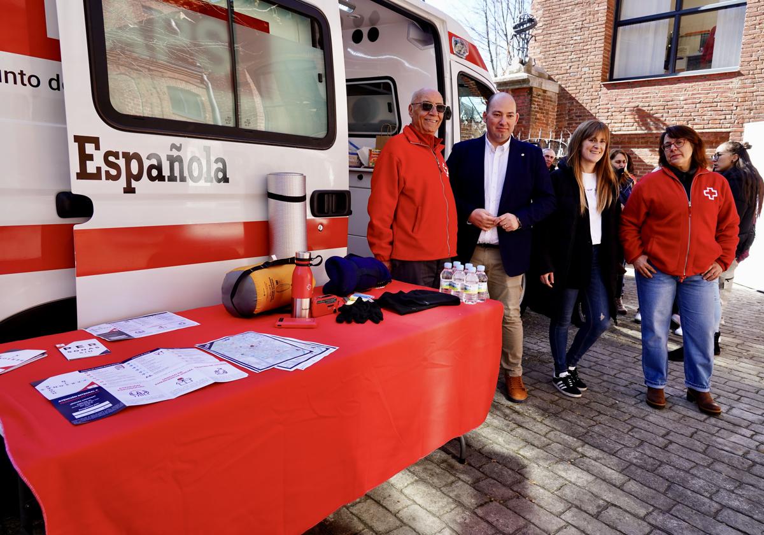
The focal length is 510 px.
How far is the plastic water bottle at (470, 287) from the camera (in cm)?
285.0
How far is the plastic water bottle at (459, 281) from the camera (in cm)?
296.3
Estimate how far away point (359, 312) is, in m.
2.328
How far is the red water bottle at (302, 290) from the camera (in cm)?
225.0
